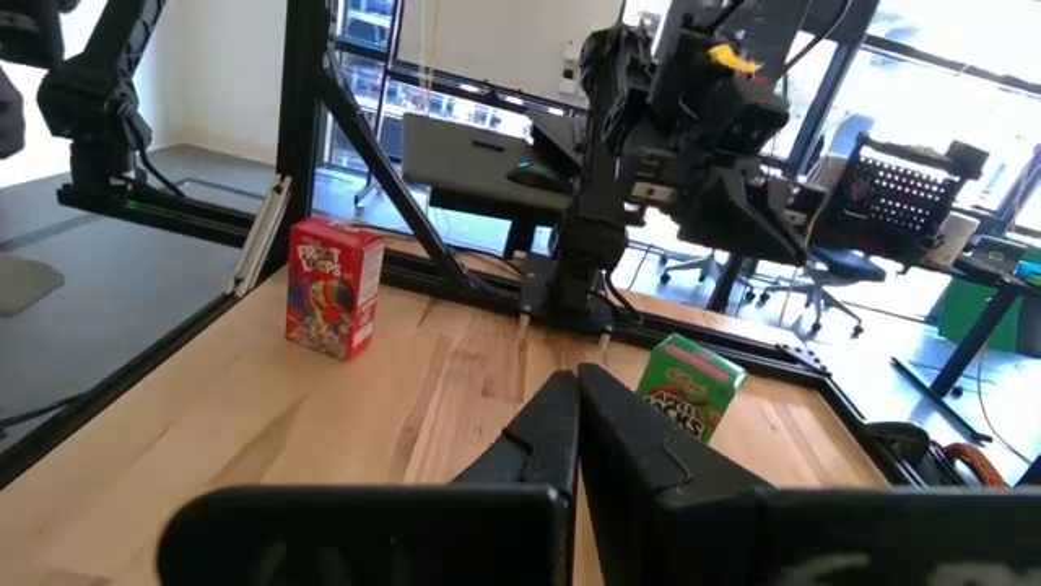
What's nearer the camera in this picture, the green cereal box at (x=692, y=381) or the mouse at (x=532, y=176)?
The green cereal box.
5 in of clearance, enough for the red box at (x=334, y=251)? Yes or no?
Yes.
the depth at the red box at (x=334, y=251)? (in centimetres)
Approximately 47.2 cm.
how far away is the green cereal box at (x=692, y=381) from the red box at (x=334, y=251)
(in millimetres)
Approximately 329 mm.
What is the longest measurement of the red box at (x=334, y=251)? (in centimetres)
Approximately 12.7 cm.
